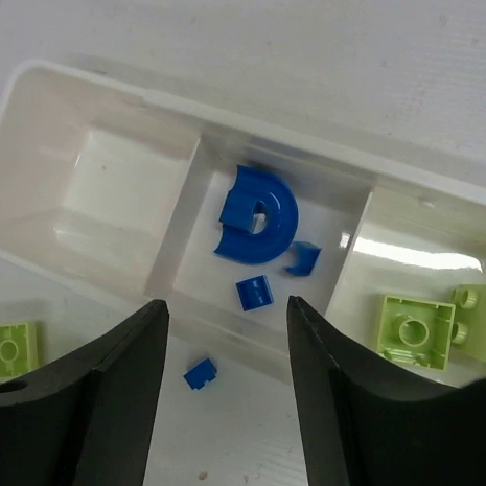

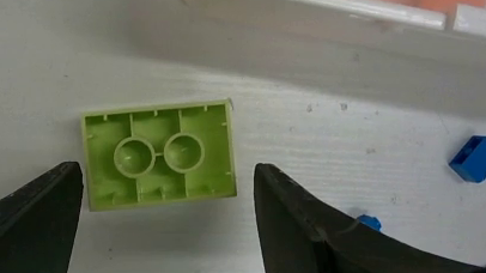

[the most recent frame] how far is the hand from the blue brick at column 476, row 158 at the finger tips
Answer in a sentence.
The blue brick at column 476, row 158 is located 0.115 m from the end effector's fingertips.

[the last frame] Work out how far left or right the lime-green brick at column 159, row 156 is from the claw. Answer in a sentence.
To line the gripper up with the lime-green brick at column 159, row 156, it needs to move 0.004 m to the left.

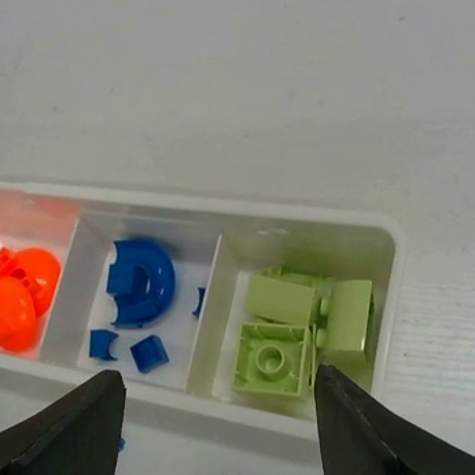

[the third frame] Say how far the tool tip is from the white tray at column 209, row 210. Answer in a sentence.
The gap between the jaw tips and the white tray at column 209, row 210 is about 0.125 m.

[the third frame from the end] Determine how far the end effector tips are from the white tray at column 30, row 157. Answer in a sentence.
The separation between the fingertips and the white tray at column 30, row 157 measures 0.153 m.

